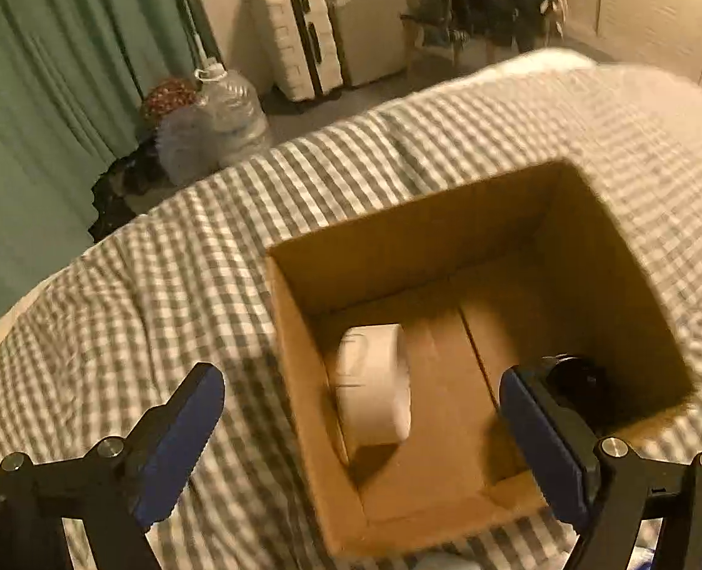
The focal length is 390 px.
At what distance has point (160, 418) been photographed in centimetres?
8.2

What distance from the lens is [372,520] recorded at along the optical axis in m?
0.237

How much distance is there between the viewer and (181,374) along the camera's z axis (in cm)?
28.7

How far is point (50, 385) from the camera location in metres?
0.314

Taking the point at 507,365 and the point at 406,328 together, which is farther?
the point at 406,328

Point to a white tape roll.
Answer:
[373,396]

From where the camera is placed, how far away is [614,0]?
1.476 meters

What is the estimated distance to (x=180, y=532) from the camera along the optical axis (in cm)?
20.3

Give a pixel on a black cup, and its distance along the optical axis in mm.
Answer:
(582, 387), 217 mm

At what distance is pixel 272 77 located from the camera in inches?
75.20

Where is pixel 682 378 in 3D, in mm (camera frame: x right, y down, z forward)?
(191, 58, 156)

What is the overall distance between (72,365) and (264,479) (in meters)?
0.206

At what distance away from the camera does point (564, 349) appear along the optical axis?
27.2 centimetres

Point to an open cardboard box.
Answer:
(432,224)

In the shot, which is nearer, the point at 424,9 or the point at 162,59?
the point at 424,9

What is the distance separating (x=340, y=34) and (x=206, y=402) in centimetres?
188.8

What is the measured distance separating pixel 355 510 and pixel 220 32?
83.98 inches

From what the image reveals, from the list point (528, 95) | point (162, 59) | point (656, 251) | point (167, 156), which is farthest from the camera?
point (162, 59)

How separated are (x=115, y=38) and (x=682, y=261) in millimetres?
2305

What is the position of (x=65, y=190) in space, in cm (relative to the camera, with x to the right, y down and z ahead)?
(-125.5, -39.2, 130.9)
